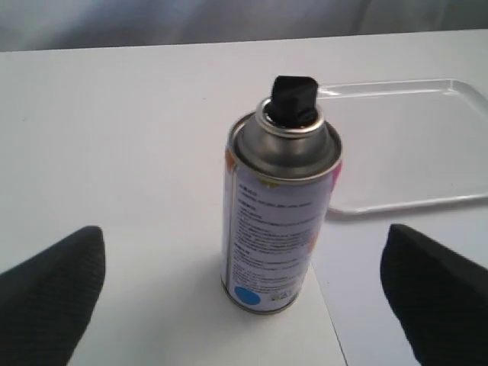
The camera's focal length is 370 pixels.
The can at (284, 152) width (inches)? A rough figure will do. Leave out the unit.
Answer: 2
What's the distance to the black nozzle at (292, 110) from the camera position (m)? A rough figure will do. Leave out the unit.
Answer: 0.17
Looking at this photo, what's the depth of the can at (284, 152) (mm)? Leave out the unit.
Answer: 174
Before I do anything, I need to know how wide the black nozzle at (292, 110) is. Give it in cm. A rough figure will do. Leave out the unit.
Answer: 2
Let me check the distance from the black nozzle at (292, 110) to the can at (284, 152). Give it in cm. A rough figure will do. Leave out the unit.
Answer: 2
